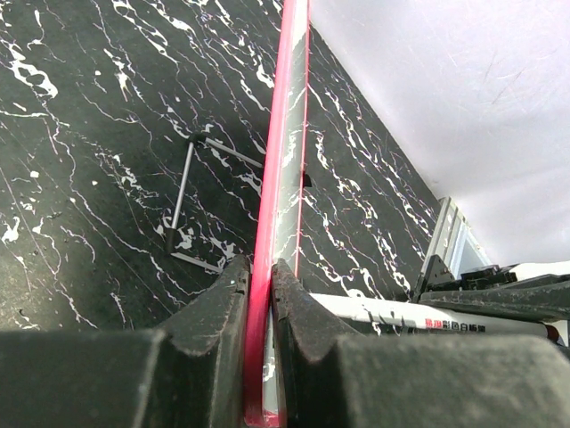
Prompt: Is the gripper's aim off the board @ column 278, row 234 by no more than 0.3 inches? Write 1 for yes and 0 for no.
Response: 0

